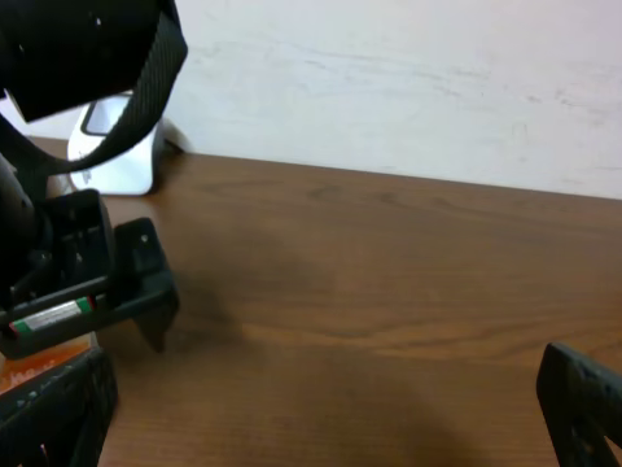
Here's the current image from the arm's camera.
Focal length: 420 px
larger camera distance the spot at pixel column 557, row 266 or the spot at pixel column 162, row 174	The spot at pixel column 162, row 174.
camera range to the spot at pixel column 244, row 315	0.344m.
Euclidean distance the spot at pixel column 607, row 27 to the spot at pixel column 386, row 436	0.556m.
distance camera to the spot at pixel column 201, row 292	0.363m.
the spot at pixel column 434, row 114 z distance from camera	0.570m.
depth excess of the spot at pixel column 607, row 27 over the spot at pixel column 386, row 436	0.245m.
